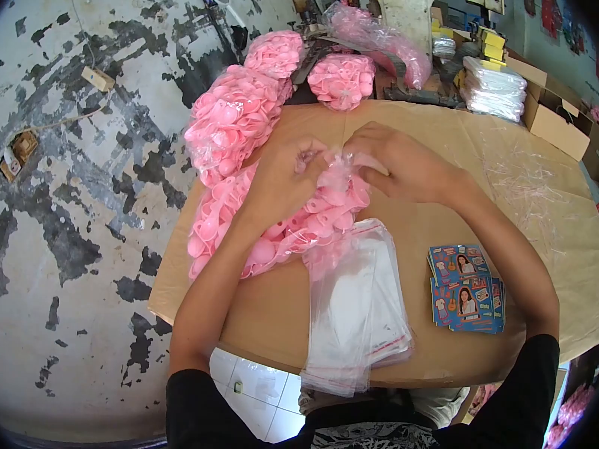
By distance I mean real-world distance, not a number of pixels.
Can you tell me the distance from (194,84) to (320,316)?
1256 millimetres

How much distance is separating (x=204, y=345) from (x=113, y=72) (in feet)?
3.39

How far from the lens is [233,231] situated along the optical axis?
248mm

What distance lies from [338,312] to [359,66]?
58.6 cm

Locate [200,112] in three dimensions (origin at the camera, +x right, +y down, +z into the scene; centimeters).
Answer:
(-20.5, -23.4, 40.7)

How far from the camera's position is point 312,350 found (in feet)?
0.87

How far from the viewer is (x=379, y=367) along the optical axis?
0.747 ft

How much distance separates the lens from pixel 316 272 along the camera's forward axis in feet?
1.06

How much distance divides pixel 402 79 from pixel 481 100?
24.0cm

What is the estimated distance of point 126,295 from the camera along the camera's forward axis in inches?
29.45

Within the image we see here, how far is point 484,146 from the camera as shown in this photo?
36.3 cm

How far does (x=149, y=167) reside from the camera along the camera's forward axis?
83.5 centimetres

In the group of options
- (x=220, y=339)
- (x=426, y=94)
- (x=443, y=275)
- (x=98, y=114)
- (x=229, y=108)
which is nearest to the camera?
(x=443, y=275)

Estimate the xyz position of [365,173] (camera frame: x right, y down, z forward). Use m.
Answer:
(0.079, -0.061, 0.262)

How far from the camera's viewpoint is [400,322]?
241mm

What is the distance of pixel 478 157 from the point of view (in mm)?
352

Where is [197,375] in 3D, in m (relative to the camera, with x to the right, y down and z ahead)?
(-0.140, 0.215, 0.250)

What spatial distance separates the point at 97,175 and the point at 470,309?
1.09 meters

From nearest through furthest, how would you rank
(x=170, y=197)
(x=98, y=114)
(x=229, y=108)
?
(x=229, y=108)
(x=98, y=114)
(x=170, y=197)

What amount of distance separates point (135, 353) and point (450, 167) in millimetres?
1316

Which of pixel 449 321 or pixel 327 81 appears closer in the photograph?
pixel 449 321

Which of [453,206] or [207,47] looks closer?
[453,206]
